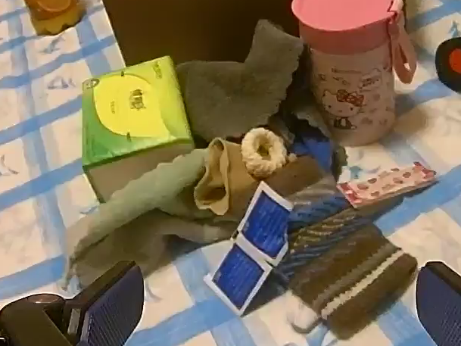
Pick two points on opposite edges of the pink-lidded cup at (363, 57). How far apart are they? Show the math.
Physical span ~ 9.3 cm
Edges: (311, 71), (411, 45)
Span in pixels = sqrt((411 - 311)**2 + (71 - 45)**2) = 103 px
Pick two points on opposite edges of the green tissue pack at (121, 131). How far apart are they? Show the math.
Physical span ~ 9.8 cm
Edges: (81, 144), (185, 113)
Span in pixels = sqrt((185 - 81)**2 + (144 - 113)**2) = 109 px
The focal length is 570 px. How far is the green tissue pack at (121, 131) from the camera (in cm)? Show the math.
Depth = focal length * physical span / span in pixels = 570 * 9.8 / 109 = 51.2 cm
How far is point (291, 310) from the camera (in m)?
0.426
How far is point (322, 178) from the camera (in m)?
0.482
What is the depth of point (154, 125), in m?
0.487
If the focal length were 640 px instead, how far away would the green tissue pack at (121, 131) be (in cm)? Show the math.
Depth = focal length * physical span / span in pixels = 640 * 9.8 / 109 = 57.5 cm
